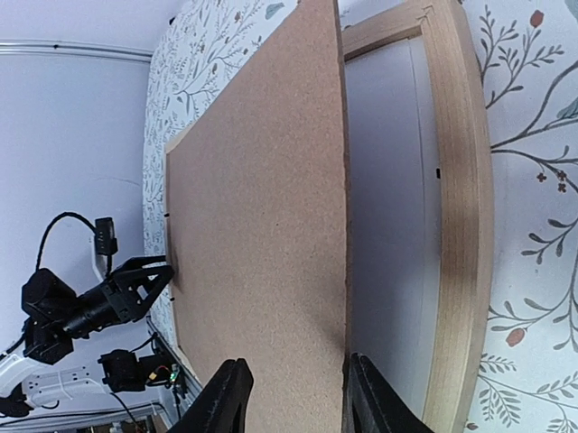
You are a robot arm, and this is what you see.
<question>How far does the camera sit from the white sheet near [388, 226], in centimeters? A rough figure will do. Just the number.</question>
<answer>17</answer>
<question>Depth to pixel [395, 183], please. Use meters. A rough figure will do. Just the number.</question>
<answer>0.17</answer>
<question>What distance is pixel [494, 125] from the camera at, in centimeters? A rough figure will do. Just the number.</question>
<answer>12</answer>
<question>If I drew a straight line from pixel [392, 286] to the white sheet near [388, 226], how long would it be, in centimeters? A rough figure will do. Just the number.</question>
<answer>3</answer>
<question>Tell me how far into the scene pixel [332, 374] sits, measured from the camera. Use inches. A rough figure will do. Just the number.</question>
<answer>4</answer>
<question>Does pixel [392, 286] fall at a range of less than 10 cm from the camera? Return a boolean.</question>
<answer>False</answer>
